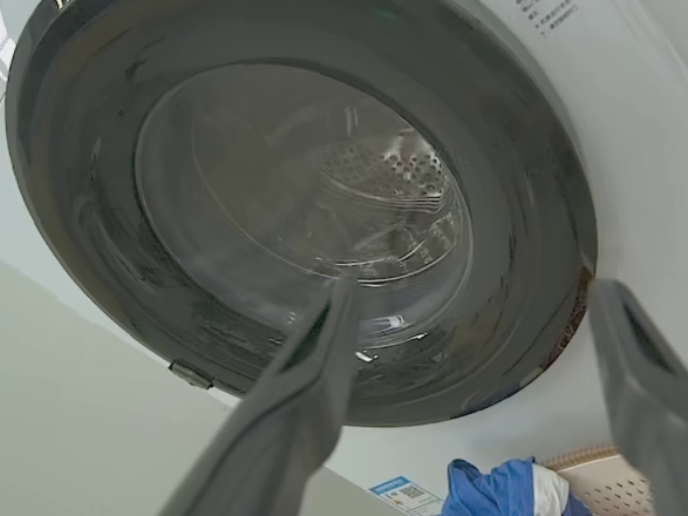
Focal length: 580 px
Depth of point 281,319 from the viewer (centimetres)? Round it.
That's 63 cm.

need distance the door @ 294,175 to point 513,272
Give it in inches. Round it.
Around 9 in, point to point.

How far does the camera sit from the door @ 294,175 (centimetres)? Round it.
It's roughly 55 cm from the lens.

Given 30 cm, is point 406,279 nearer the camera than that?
No.

